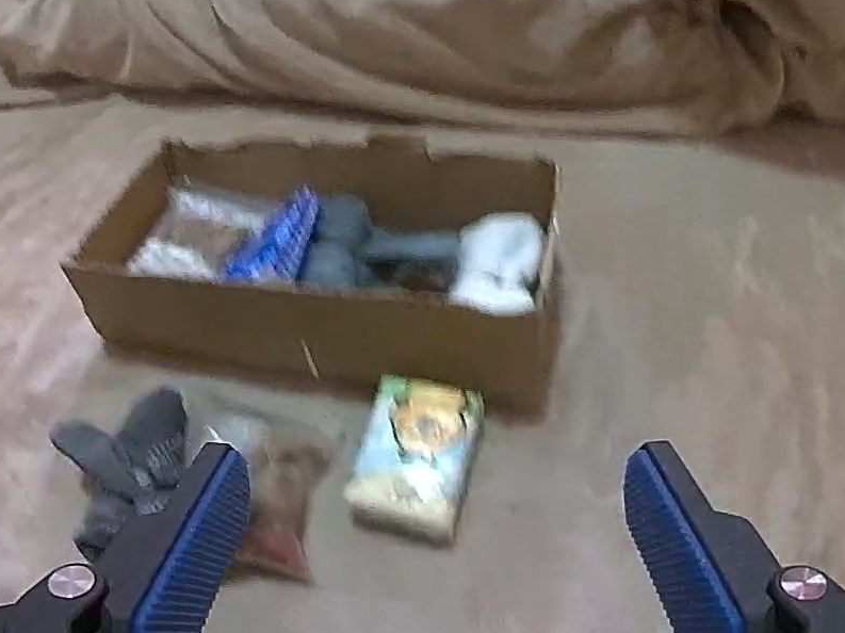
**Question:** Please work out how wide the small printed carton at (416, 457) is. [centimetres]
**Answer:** 4.9 cm or so.

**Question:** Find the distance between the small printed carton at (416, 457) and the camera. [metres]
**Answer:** 0.273 m.

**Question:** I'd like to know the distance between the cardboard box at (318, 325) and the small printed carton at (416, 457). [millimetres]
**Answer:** Somewhere around 74 mm.

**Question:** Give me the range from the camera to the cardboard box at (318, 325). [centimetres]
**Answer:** Estimated at 29.5 cm.

